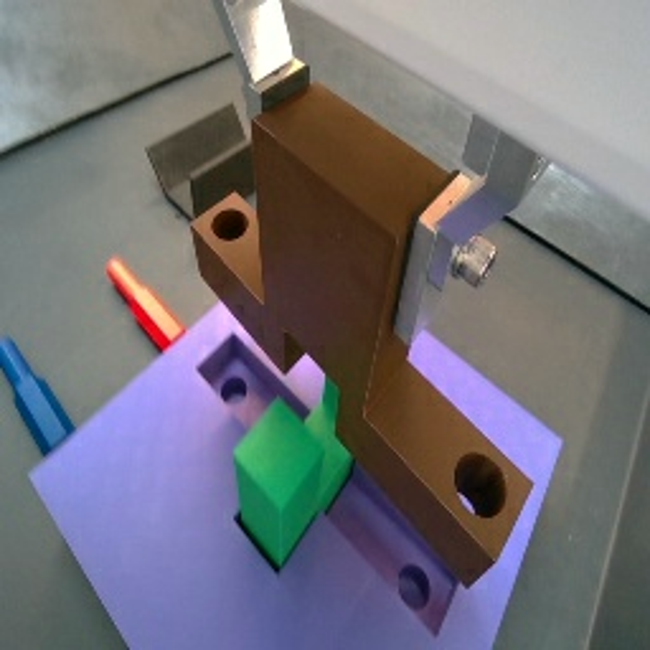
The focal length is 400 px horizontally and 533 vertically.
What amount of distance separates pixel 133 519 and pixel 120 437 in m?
0.040

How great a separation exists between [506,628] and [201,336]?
0.802ft

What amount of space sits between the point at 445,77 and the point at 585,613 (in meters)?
0.295

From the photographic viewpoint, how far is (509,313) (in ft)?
1.274

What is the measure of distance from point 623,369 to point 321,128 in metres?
0.371

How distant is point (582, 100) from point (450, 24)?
0.023 meters

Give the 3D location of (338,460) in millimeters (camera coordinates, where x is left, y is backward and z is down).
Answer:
(-12, -228, 57)

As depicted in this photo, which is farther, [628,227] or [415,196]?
[628,227]

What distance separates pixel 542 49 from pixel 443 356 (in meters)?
0.239

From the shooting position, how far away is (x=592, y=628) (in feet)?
0.824

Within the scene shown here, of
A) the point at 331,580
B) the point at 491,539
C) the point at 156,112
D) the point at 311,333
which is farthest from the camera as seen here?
the point at 156,112

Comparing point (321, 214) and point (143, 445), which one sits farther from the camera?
point (143, 445)

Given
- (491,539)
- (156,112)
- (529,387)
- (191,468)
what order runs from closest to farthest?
(491,539) < (191,468) < (529,387) < (156,112)

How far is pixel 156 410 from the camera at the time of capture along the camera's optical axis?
0.808 feet

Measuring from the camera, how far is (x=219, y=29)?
62.2 cm

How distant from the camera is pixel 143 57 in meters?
0.550

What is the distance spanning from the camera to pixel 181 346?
0.272 meters

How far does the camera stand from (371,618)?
0.645 ft

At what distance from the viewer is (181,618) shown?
19.1 cm

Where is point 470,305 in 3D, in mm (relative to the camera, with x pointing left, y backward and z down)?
(-151, -390, -16)

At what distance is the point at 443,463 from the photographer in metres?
0.159

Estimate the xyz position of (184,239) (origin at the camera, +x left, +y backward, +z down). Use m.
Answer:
(0.137, -0.409, -0.068)

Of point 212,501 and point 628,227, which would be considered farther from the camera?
point 628,227
